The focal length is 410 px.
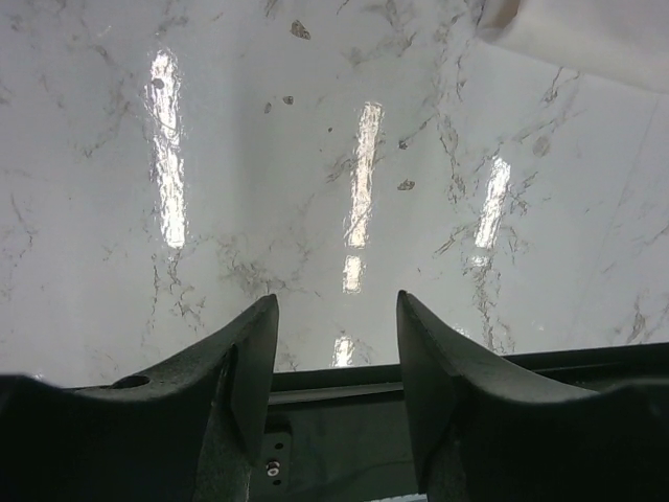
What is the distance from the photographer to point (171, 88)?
202 millimetres

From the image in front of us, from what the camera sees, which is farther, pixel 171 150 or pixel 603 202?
pixel 603 202

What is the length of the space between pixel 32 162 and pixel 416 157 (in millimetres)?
204

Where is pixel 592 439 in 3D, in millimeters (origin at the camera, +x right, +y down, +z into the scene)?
(25, 18, 40)

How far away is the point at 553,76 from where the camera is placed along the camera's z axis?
0.798 ft

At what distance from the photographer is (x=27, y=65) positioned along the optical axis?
18.5 cm

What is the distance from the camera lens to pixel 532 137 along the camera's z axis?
0.257 m

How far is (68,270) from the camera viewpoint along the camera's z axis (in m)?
0.228

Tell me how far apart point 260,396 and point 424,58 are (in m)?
0.194

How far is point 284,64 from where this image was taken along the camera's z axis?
20.9cm

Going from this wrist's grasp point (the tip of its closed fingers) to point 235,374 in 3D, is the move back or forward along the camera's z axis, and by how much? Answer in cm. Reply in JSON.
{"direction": "back", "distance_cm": 6.0}

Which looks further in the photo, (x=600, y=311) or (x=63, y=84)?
(x=600, y=311)

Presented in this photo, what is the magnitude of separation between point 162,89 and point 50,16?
52mm

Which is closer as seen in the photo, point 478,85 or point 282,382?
point 478,85

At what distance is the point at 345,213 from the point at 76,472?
0.216 metres

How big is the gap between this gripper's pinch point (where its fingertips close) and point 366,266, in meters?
0.122

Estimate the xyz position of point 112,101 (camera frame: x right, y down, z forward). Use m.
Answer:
(-0.112, -0.074, 0.199)

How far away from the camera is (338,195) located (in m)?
0.245

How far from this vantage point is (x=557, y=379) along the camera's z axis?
1.189ft

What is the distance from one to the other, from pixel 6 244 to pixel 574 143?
0.341 meters

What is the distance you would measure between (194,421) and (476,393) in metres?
0.045

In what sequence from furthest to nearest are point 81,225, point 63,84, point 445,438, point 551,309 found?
point 551,309 → point 81,225 → point 63,84 → point 445,438

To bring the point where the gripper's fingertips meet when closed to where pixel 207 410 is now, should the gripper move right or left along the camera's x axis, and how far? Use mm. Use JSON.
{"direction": "left", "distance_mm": 22}

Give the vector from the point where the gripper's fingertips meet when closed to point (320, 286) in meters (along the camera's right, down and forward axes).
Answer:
(-0.011, 0.003, 0.119)

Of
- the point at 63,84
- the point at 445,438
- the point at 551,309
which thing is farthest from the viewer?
the point at 551,309

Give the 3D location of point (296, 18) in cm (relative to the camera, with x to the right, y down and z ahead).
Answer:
(-2.2, -11.6, 20.1)

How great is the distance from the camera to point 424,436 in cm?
10.1
